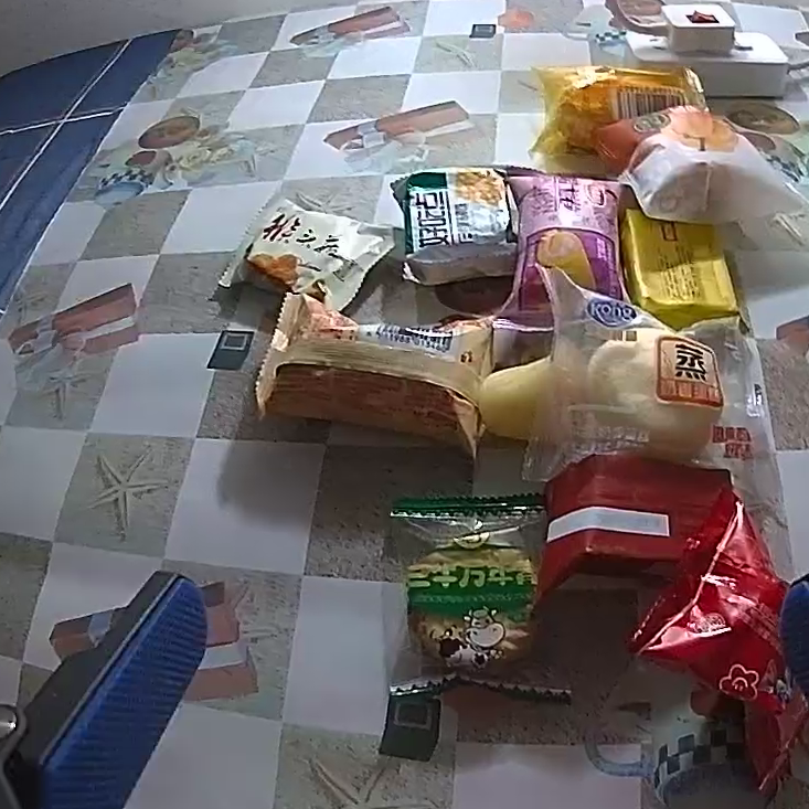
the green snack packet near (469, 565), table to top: 0.019 metres
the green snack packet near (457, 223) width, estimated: 0.053 metres
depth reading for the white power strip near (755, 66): 0.407 metres
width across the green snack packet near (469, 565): 0.047 metres
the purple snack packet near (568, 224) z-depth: 0.306 metres
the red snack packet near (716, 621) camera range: 0.191 metres
